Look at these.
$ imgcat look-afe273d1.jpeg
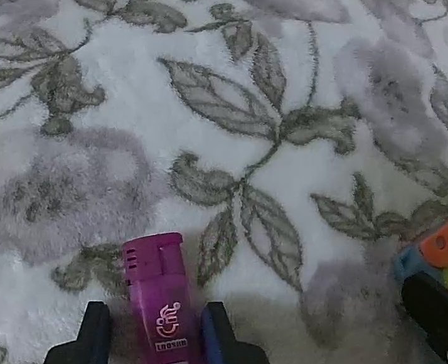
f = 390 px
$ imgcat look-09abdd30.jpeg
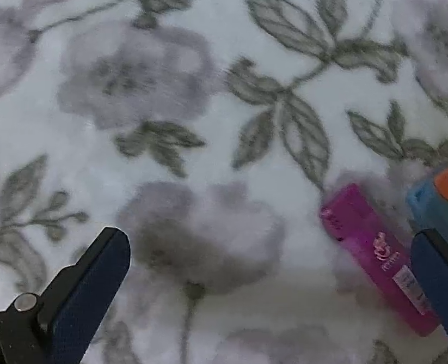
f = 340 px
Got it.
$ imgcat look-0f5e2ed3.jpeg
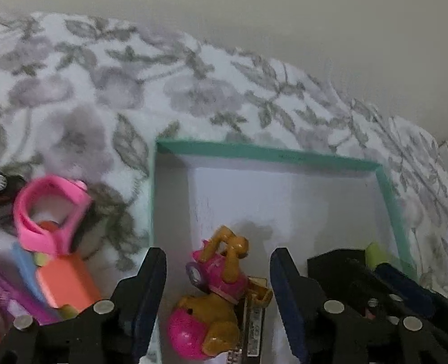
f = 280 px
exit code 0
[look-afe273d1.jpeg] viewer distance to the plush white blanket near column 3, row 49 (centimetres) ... 14.8
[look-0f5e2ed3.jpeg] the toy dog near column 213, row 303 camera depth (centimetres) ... 14.0
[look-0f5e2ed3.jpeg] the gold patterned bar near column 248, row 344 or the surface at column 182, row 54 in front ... gold patterned bar near column 248, row 344
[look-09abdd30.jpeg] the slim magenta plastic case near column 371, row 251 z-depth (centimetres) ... 12.1
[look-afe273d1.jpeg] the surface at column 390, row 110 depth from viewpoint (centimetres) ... 18.2
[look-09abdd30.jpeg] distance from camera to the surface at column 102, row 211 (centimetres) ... 13.0
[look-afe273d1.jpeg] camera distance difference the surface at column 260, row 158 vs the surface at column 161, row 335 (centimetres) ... 4.4
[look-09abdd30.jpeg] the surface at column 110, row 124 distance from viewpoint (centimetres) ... 13.5
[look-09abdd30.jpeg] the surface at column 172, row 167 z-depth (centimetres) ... 13.4
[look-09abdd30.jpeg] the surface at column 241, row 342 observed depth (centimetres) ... 12.5
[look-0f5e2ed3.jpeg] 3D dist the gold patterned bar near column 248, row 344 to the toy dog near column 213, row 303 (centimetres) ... 3.7
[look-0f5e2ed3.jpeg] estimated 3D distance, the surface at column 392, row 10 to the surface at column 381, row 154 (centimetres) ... 20.1
